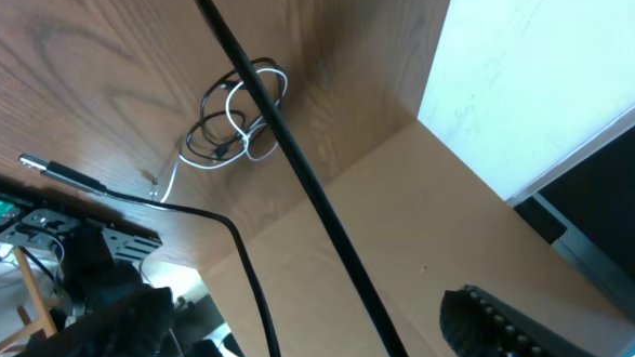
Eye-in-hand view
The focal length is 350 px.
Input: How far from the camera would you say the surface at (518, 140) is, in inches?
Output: I'd estimate 31 inches.
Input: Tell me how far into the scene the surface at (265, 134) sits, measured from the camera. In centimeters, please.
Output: 65 centimeters.
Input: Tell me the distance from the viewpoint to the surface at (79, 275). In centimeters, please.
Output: The depth is 46 centimeters.
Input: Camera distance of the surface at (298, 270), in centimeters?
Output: About 100 centimeters.
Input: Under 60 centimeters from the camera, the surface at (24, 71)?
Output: yes
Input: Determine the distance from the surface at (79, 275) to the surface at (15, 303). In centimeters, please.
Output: I'd say 214 centimeters.
